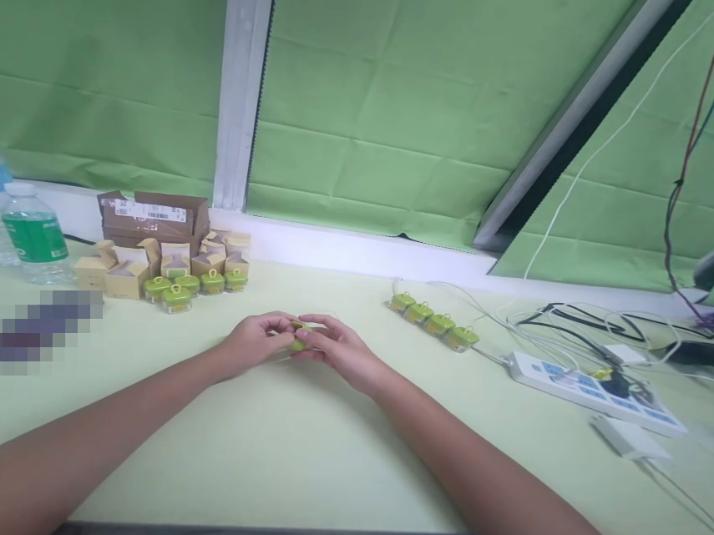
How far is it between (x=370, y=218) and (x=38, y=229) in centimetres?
73.7

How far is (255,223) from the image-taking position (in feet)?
2.253

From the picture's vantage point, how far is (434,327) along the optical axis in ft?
1.953

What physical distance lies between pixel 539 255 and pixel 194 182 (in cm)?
102.7

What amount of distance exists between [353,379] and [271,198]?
0.613 metres

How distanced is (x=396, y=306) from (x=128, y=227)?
0.604 metres

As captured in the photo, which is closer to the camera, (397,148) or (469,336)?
(469,336)

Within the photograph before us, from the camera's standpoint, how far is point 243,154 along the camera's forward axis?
1.952 feet

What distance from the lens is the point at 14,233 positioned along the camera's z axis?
33.0cm

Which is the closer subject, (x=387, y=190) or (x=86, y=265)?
(x=86, y=265)

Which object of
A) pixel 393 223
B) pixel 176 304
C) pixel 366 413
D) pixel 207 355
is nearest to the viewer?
pixel 207 355

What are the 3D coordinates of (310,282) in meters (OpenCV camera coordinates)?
(-0.121, 0.049, 0.684)

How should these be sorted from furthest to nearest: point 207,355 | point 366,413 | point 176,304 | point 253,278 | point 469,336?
point 253,278 > point 469,336 > point 176,304 > point 366,413 > point 207,355

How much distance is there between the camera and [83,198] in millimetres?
605

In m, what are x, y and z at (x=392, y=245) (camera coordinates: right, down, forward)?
(0.098, -0.088, 0.805)

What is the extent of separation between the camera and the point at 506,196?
2.695 feet

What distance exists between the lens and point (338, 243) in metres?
0.771

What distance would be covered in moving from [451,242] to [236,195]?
687 mm

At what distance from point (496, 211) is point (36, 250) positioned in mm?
1067

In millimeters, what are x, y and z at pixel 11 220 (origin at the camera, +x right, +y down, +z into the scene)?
(-532, -96, 323)

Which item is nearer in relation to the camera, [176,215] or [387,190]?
[176,215]

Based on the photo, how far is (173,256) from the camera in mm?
481

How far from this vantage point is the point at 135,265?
1.382ft
